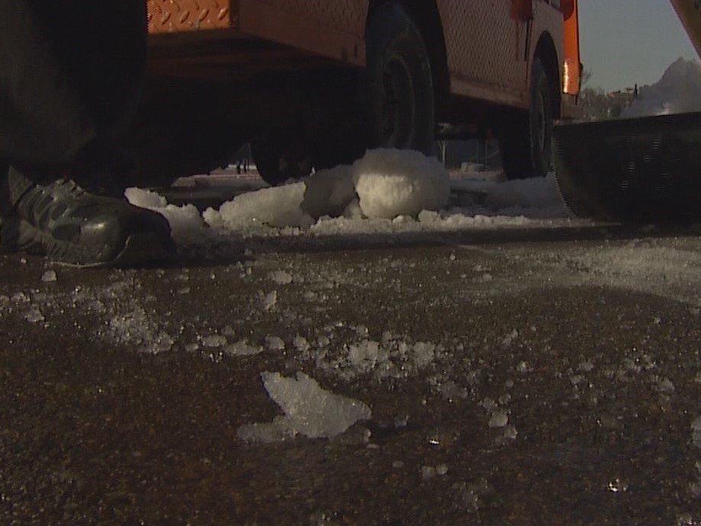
(1) Relative to the spot at (x=34, y=109), how far back does the spot at (x=332, y=102) sit?
Solution: I'd say 0.87 metres.
(2) Range to the shoe sole located at (x=80, y=254)?
Solution: About 1.44 metres from the camera.
(3) What's the distance from my viewpoint to the spot at (x=130, y=243)?
Solution: I'd estimate 1.41 metres.
(4) What distance separates the spot at (x=117, y=94) from the camera?
Solution: About 1.47 metres.
